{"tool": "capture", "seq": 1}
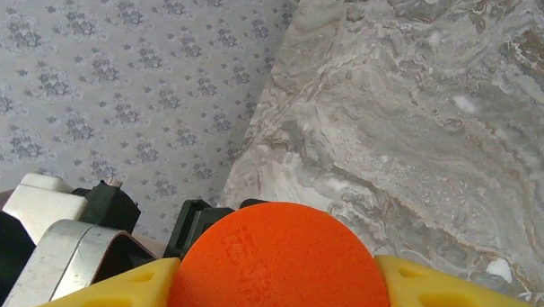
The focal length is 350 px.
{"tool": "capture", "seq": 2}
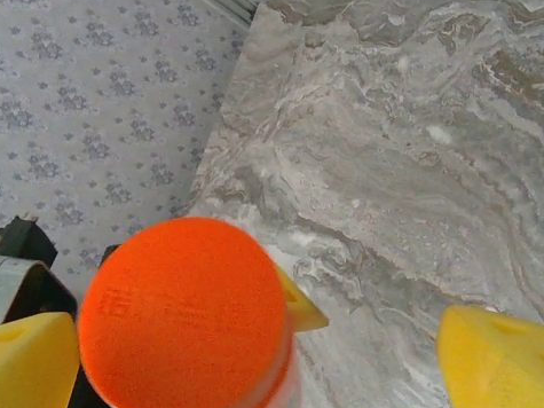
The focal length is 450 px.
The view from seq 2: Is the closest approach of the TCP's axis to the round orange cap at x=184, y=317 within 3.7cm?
Yes

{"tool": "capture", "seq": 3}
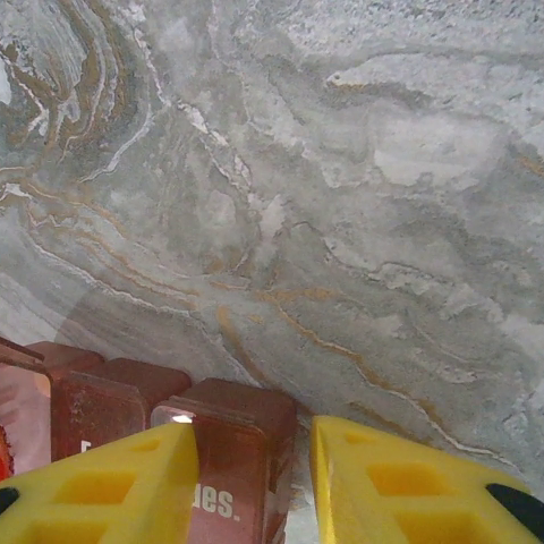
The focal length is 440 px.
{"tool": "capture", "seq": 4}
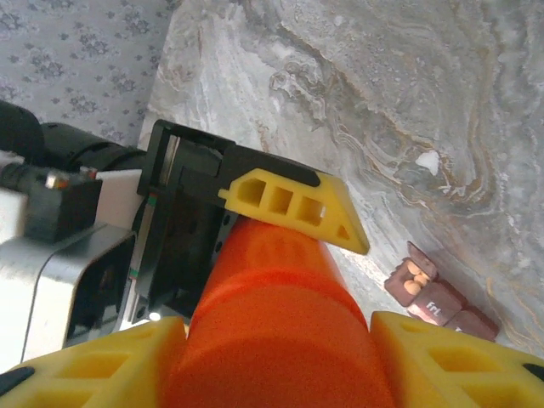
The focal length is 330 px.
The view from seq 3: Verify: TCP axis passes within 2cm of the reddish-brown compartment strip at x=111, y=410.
No

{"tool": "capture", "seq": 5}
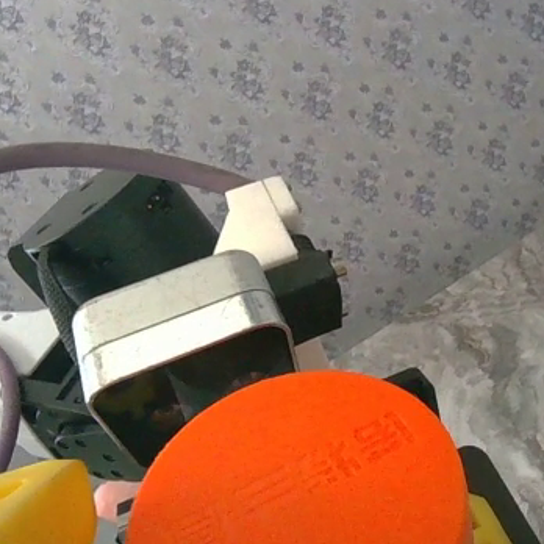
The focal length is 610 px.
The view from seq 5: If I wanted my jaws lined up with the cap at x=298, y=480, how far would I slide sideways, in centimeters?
Left 0.7cm

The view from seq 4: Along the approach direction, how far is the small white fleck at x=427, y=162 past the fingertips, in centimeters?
Around 20.8cm

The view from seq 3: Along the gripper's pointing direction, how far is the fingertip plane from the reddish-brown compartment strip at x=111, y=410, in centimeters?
Around 1.1cm

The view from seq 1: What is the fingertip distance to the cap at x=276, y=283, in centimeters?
Around 2.1cm

